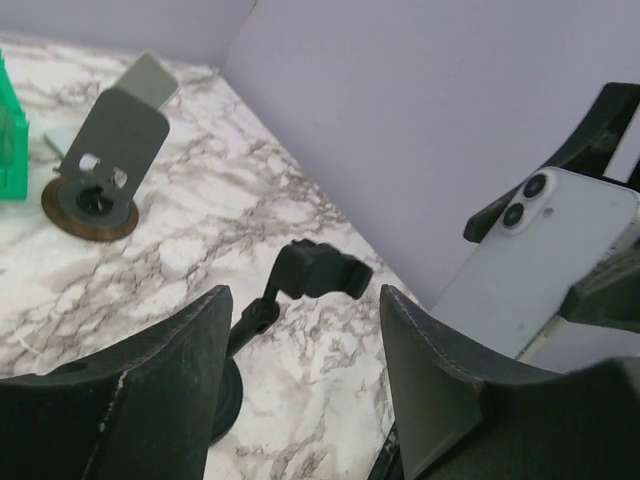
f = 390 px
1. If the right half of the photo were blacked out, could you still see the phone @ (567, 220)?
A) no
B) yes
A
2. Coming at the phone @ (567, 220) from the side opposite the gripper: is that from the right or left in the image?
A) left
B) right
B
